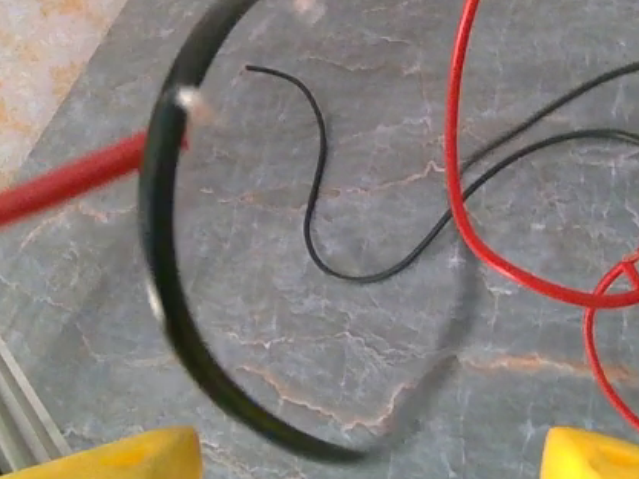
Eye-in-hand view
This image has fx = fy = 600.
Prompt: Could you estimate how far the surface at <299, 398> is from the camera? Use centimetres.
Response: It's about 28.4 cm away.

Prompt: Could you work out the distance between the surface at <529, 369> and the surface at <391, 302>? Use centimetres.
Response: About 7.2 cm apart.

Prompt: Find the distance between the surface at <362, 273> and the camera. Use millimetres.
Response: The camera is 291 mm from the surface at <362, 273>.

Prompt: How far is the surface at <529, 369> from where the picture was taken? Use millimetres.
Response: Estimated at 223 mm.

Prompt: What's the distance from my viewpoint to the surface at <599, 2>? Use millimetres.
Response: Around 266 mm.

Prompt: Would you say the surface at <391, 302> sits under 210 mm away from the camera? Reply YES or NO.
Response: NO.

